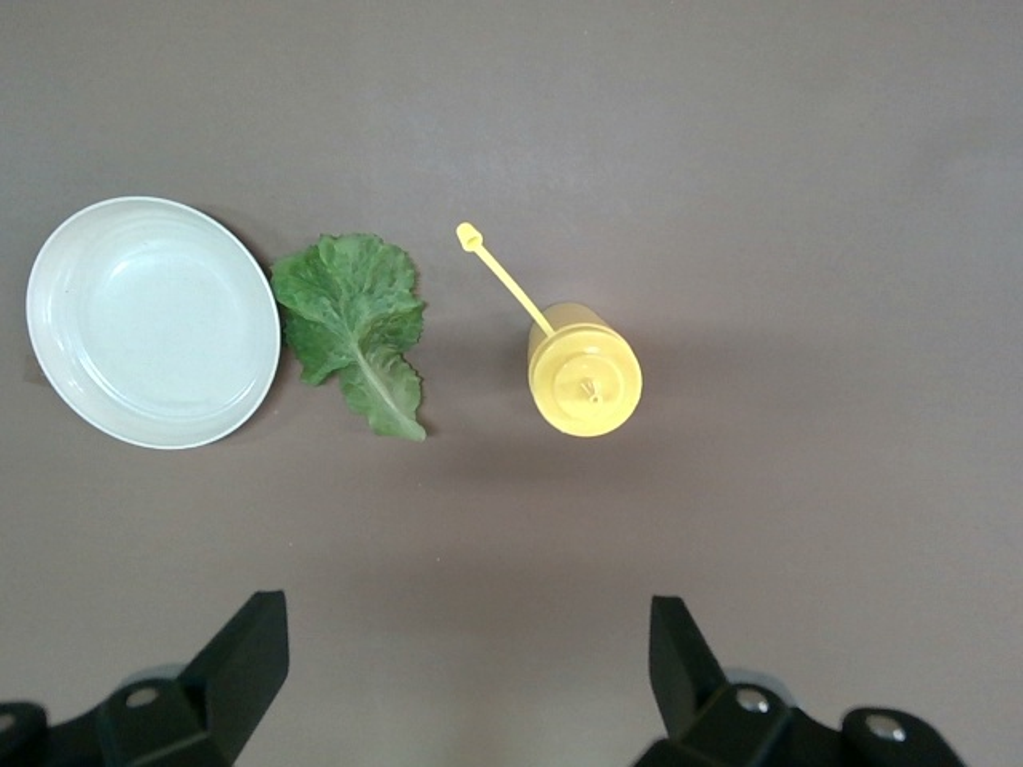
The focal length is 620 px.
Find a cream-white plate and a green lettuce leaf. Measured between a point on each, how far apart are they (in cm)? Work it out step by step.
Cream-white plate: at (154, 326), depth ~ 50.0 cm
Green lettuce leaf: at (346, 291), depth ~ 48.5 cm
Gap across the image ~ 16.3 cm
Depth gap = 50.0 - 48.5 = 1.5 cm
Straight-line distance = sqrt(gap across the image**2 + depth gap**2) = sqrt(16.3**2 + 1.5**2) = 16.4 cm
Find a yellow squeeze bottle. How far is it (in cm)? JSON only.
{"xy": [584, 368], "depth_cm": 33.5}
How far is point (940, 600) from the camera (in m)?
0.550
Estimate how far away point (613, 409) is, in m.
0.340
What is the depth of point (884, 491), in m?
0.529
